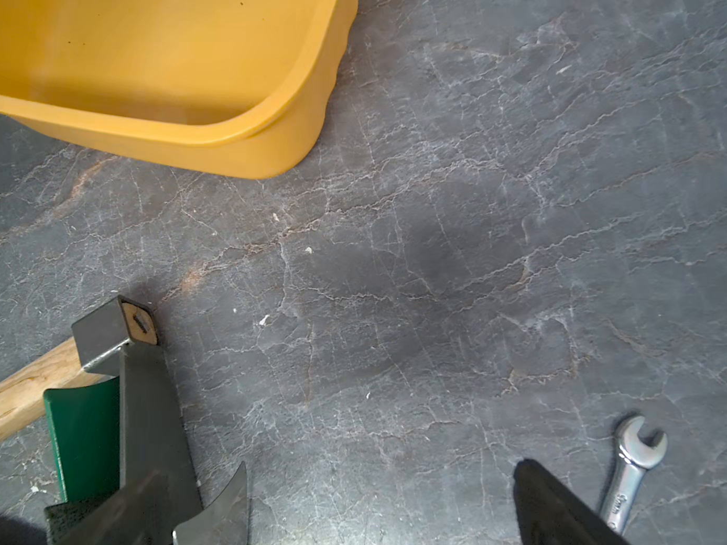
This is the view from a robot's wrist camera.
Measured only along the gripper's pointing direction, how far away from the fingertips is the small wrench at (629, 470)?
5.3 centimetres.
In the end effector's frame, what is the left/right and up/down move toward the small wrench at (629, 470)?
13.8 centimetres right, 5.6 centimetres down.
